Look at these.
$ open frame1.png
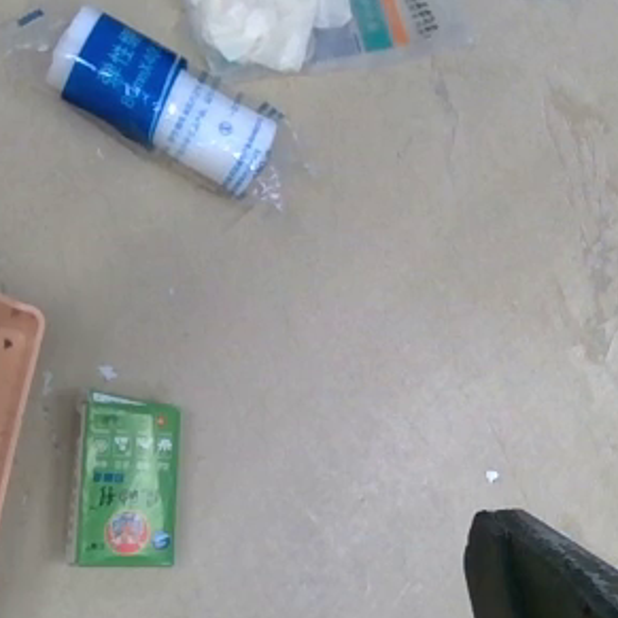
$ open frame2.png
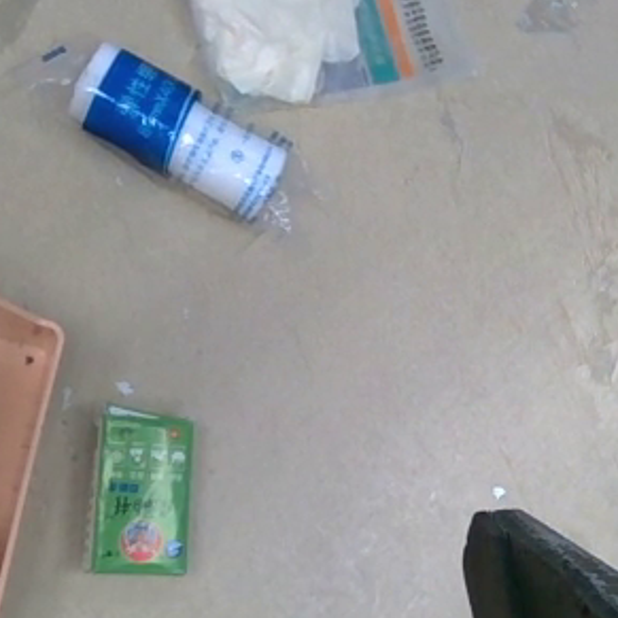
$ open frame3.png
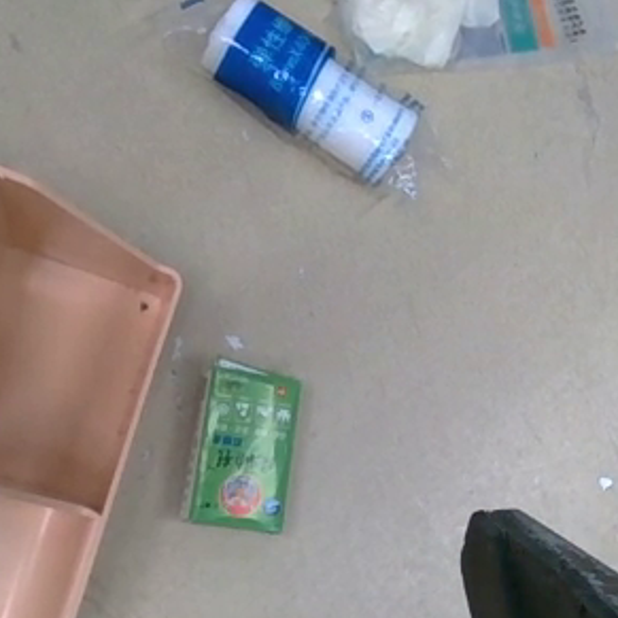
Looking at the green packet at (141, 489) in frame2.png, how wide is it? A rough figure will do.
Close to 3 cm.

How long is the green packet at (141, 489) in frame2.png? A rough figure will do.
Around 6 cm long.

